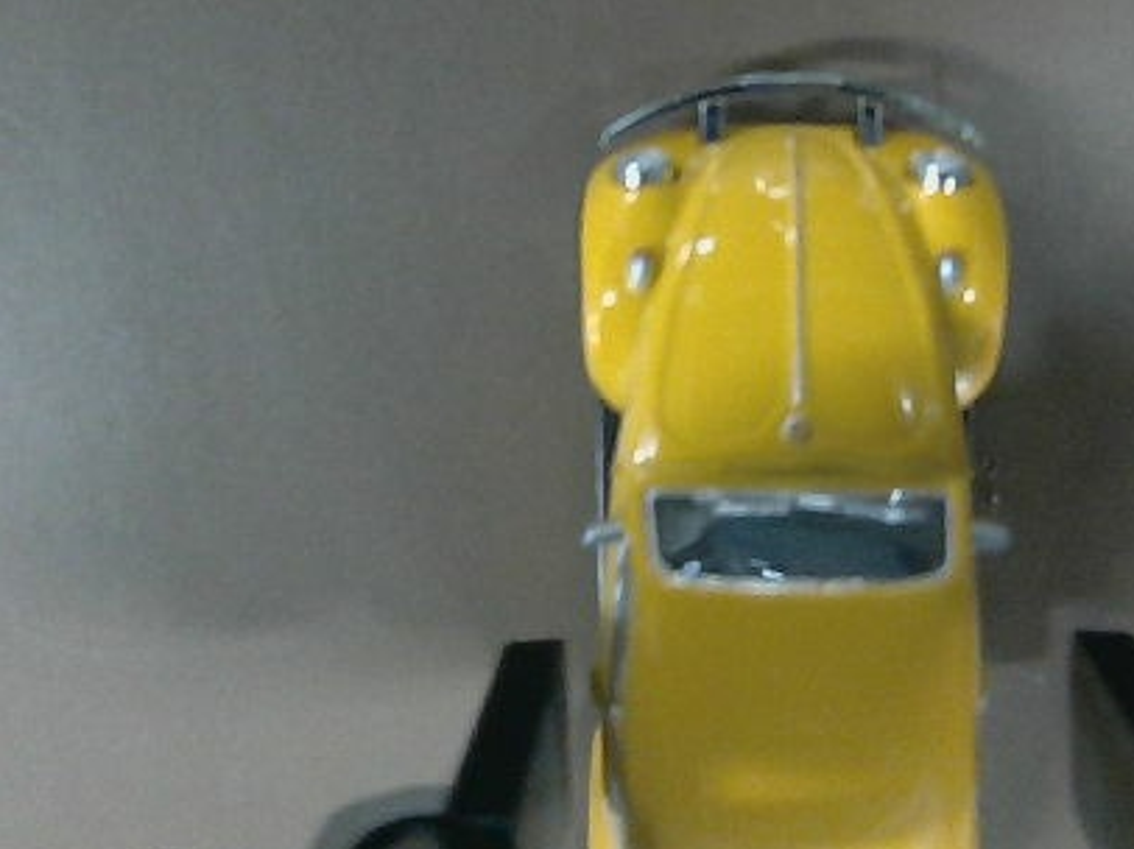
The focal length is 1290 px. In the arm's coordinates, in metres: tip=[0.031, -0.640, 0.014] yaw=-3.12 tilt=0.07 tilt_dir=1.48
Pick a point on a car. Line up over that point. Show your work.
Car: pixel (797, 269)
Going straight down, the gripper lands at: (814, 711)
Gap right in the image ≈ -0.003 m
Gap up in the image ≈ 0.059 m
Image right, in the arm's axes = (cos(yaw), sin(yaw)) = (cos(-3.12), sin(-3.12)) = (-1.000, -0.022)
Image up, in the arm's axes = (-sin(yaw), cos(yaw)) = (0.022, -1.000)
Move = gap right × image right + gap up × image up = -0.003 × (-1.000, -0.022) + 0.059 × (0.022, -1.000) = (0.004, -0.059) m
New position = tip + move = (0.031, -0.640) + (0.004, -0.059) = (0.035, -0.699) m
Length of the move = √(0.004² + (-0.059)²) = 0.059 m
Lined up to begin with (within 0.02 m)? 0.059 ≥ 0.02, so no
